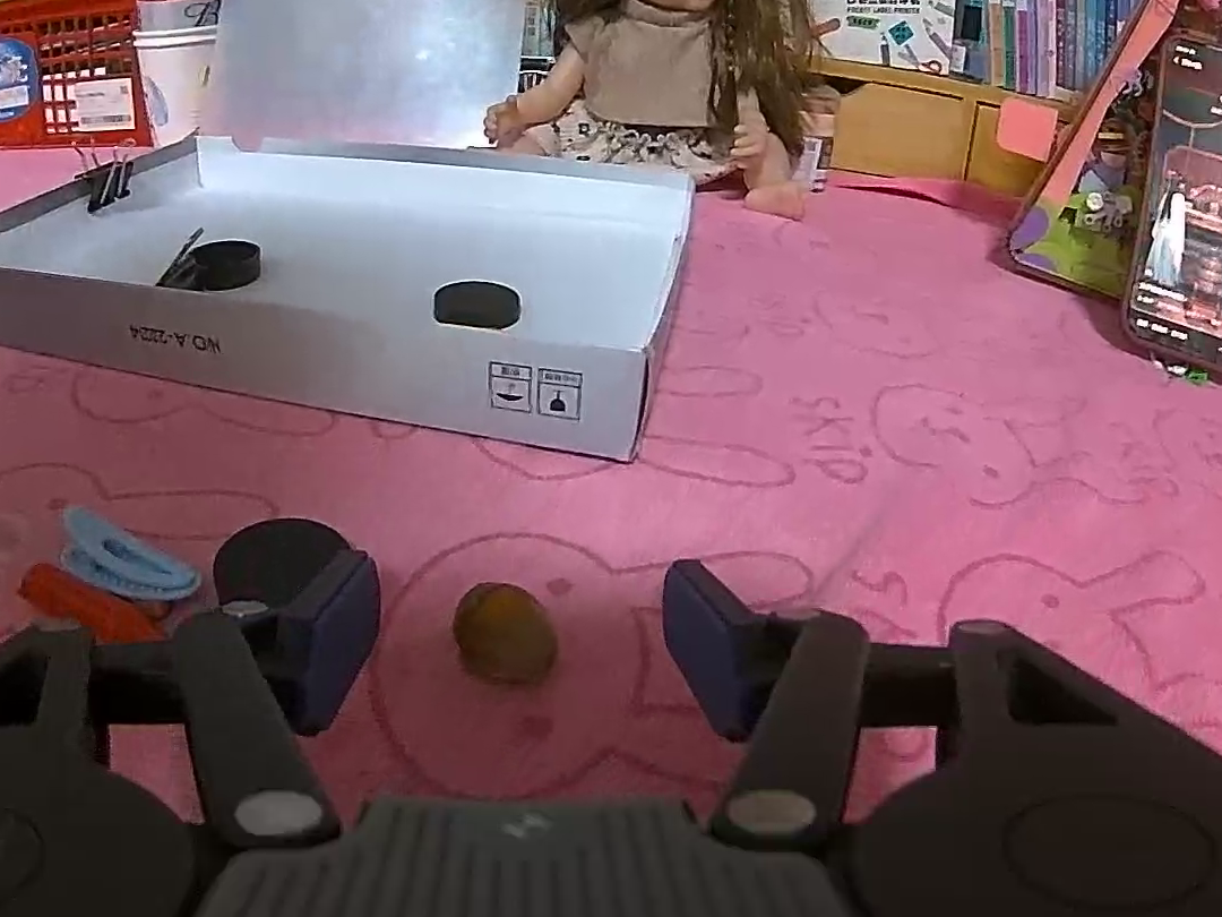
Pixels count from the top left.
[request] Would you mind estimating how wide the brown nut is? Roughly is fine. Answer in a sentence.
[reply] From the image, the width of the brown nut is estimated at 21 millimeters.
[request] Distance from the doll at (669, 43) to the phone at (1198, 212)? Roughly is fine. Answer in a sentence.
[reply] The straight-line distance between the phone and the doll is 334 millimeters.
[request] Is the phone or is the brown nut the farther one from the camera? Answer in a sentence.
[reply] Between the brown nut and the phone, the one that lies farther from the camera is the phone.
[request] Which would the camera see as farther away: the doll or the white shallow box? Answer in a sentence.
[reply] Of the doll and the white shallow box, the more distant from the viewpoint is the doll.
